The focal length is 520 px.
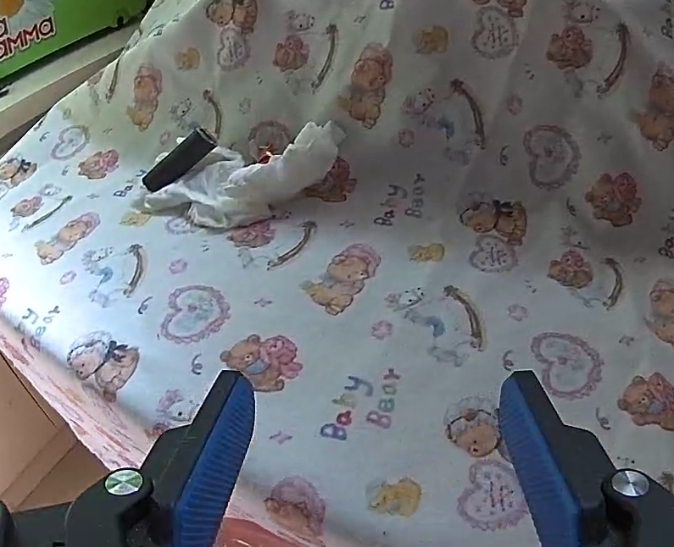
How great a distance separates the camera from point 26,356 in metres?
0.26

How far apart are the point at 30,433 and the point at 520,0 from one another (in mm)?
665

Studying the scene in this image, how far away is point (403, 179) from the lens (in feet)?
0.97

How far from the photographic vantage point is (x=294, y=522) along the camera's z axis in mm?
173

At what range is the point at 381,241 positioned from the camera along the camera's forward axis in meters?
0.27

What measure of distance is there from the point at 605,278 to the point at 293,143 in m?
0.19

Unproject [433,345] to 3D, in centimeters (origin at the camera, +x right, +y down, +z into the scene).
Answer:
(4.1, 3.1, 22.1)

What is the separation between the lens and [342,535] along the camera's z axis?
0.539 ft

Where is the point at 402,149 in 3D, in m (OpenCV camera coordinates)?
(0.037, -0.071, 0.292)

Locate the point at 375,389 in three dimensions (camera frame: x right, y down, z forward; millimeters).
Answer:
(15, 46, 205)

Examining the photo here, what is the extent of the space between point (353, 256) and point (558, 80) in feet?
0.48

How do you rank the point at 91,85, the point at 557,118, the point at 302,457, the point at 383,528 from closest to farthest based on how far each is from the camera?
1. the point at 383,528
2. the point at 302,457
3. the point at 557,118
4. the point at 91,85

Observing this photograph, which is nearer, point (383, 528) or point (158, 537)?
point (158, 537)

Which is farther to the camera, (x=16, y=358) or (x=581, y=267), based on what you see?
(x=16, y=358)

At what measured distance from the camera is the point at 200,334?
228 mm

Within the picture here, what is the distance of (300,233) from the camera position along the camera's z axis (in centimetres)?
28.0

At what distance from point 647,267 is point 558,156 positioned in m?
0.08

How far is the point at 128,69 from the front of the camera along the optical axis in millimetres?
337

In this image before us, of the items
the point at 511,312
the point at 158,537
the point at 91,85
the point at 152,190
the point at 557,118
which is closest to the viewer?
the point at 158,537

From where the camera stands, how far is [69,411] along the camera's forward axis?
1.110 ft

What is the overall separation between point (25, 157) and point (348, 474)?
13.15 inches

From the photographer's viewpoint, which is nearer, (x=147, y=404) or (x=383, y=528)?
(x=383, y=528)

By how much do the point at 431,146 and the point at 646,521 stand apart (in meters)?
0.25
